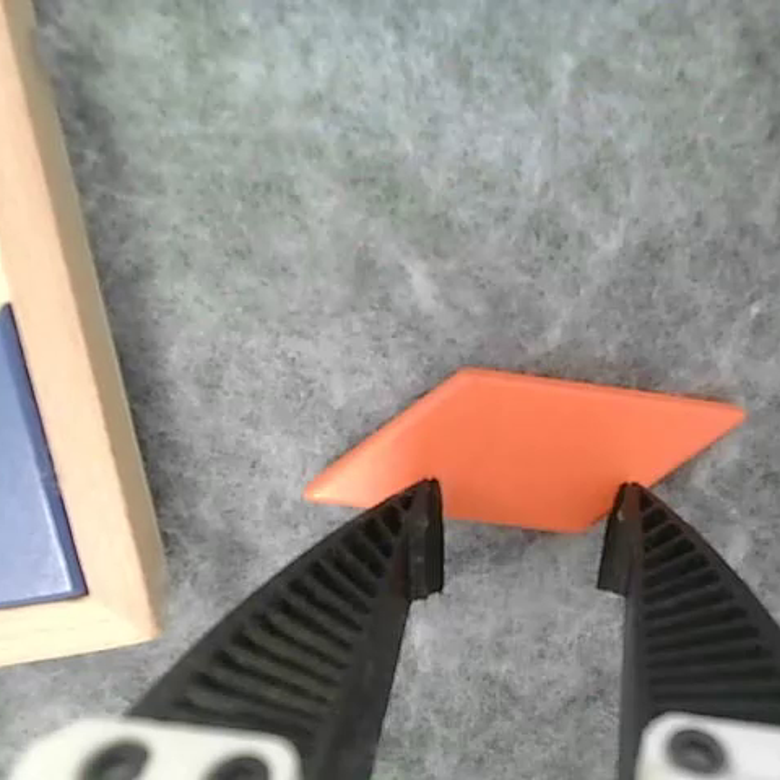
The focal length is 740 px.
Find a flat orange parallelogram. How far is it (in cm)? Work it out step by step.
Pixel: (524, 447)
Edge pixels: (514, 525), (533, 375)
Size in pixels = √((533 - 514)² + (525 - 375)²) = 151 px
Actual size ≈ 2.7 cm
Distance = focal length · actual size / size in pixels = 740 · 2.7 / 151 = 13.2 cm
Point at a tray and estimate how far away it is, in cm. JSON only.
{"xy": [60, 325], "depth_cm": 11.5}
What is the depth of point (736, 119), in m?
0.124
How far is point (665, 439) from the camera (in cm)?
12.6
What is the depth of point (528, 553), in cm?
13.5
